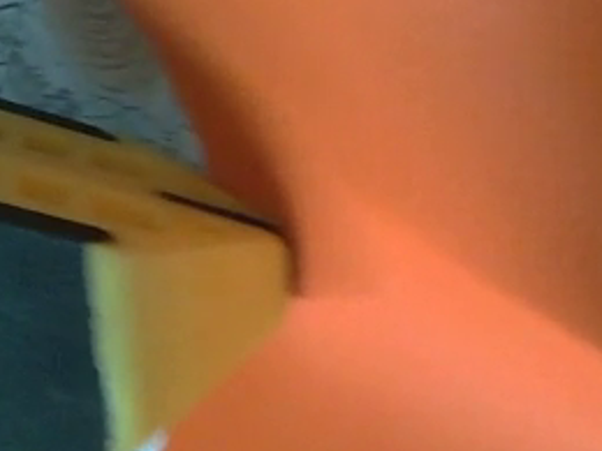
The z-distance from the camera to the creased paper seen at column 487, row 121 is 12.1 cm.
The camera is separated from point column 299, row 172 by 14.5 cm.
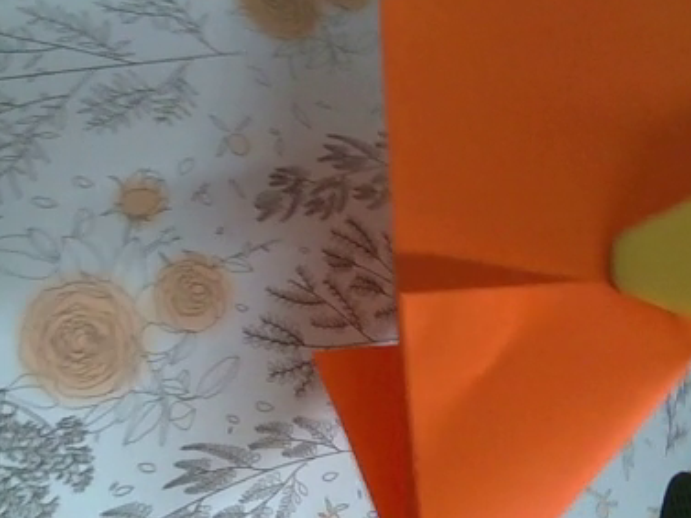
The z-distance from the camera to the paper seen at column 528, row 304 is 19.0 cm.
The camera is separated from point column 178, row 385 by 24.3 cm.
